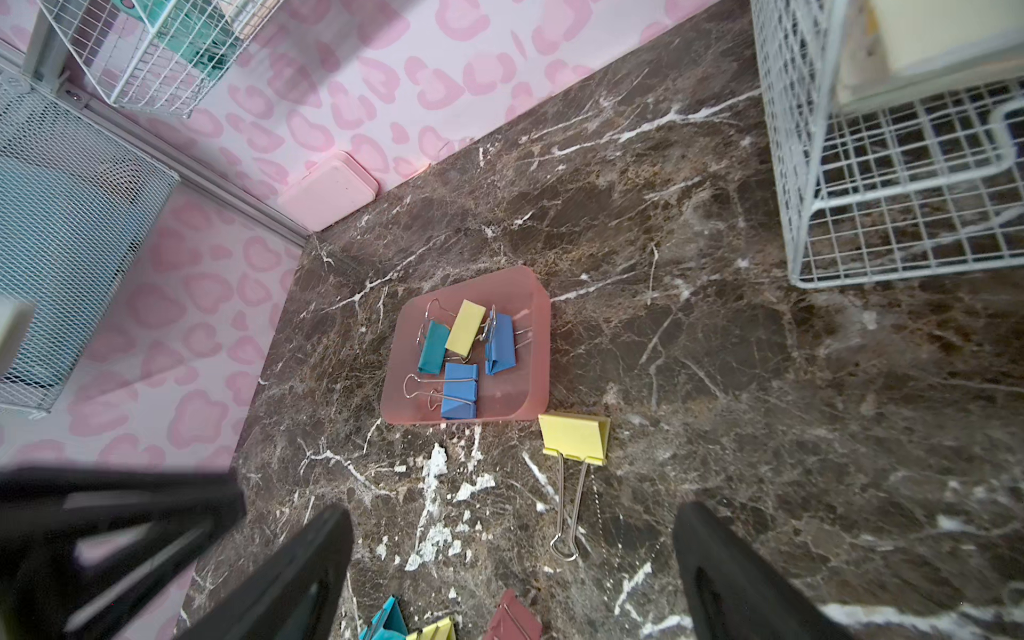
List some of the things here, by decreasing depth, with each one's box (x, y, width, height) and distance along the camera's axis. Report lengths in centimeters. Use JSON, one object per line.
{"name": "pink plastic box", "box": [279, 151, 100, 81], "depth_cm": 63.5}
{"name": "blue binder clip", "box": [417, 298, 38, 77], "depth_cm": 38.9}
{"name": "yellow binder clip", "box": [446, 300, 40, 58], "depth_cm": 35.8}
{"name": "blue binder clip", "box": [441, 363, 37, 57], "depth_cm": 34.5}
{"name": "blue binder clip", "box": [485, 307, 47, 68], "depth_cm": 34.0}
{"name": "pink plastic tray", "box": [380, 266, 170, 158], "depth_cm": 33.2}
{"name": "yellow binder clip", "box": [538, 412, 72, 149], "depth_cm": 26.7}

